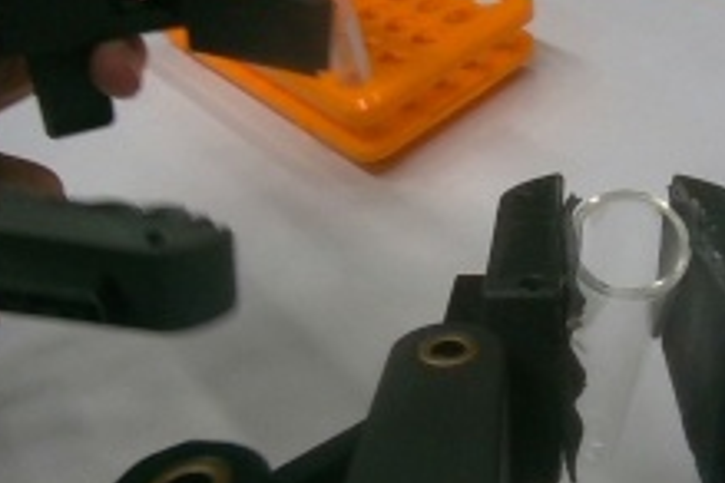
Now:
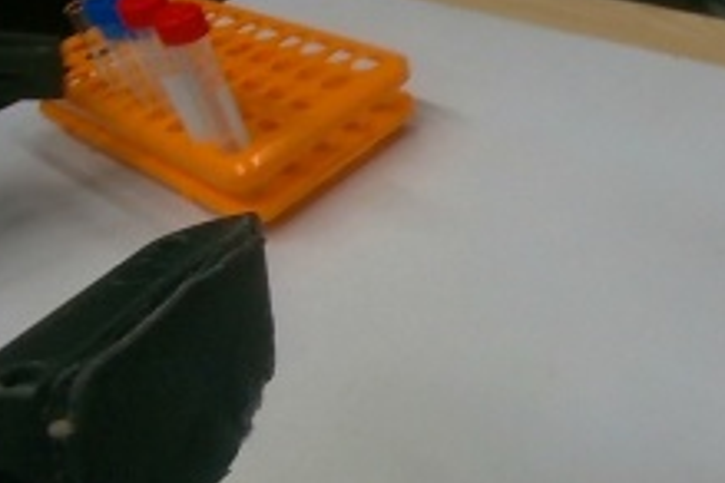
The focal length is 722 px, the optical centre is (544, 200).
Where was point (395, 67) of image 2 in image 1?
[520, 5]
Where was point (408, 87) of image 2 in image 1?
[530, 27]
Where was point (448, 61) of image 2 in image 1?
out of view
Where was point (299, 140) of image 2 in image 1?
[421, 77]
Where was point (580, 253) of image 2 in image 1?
hidden
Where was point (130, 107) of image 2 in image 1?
hidden
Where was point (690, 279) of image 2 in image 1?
out of view
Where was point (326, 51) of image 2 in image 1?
out of view
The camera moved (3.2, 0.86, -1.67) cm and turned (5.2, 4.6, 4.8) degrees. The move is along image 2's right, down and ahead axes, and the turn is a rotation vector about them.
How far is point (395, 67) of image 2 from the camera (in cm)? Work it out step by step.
In image 1: (520, 5)
Lens distortion: small
Without the rotation = (520, 5) rotated by (-5.2, -4.6, -4.8) degrees = (449, 78)
Disparity in x = 449 - 395 = 54 px
Pixels from centre = 449 - 544 = -95 px
Depth = (focal length * move right - pixels from centre * move ahead) / disparity = (722 * 3.2 - (-95) * (-1.67)) / 54 = (2310.4 - 158.65) / 54 = 2151.75 / 54 = 39.8 cm
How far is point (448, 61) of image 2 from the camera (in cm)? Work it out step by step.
In image 1: out of view, so can't triangulate
Depth: about 49.1 cm
